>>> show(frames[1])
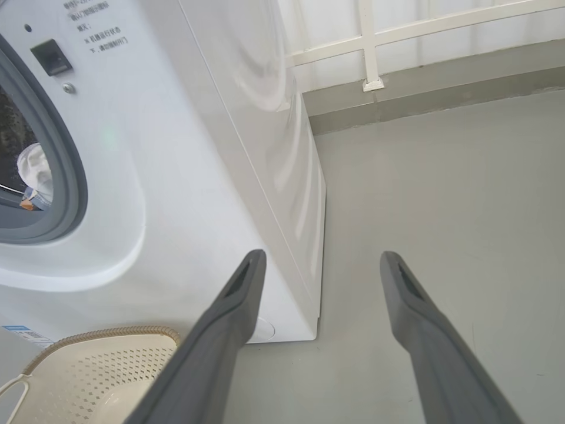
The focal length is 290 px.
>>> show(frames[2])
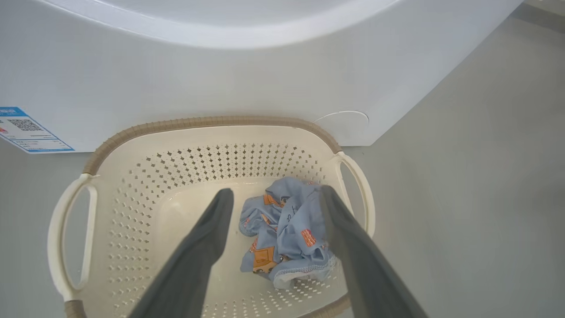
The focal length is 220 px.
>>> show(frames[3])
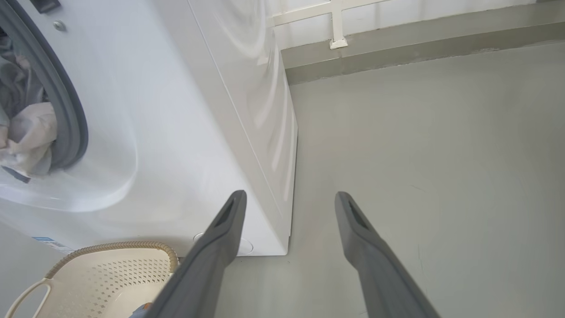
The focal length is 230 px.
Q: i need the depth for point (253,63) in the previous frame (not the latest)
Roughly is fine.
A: About 23 cm
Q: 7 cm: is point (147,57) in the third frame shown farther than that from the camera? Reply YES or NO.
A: YES
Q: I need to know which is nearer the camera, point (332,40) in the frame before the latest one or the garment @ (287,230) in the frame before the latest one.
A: Point (332,40) in the frame before the latest one
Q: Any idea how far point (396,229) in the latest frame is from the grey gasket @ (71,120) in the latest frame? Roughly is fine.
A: About 51 cm
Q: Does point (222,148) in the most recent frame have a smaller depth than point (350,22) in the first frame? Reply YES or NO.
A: YES
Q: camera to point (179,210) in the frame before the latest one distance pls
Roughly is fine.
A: About 35 cm
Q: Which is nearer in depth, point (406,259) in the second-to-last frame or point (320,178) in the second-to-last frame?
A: Point (320,178) in the second-to-last frame
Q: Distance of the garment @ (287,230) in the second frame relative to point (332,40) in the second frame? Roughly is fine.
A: About 22 cm
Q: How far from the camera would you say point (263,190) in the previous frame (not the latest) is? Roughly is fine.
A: About 39 cm
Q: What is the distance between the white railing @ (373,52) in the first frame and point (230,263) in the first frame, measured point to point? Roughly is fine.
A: About 84 cm
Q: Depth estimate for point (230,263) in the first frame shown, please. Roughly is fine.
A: About 33 cm
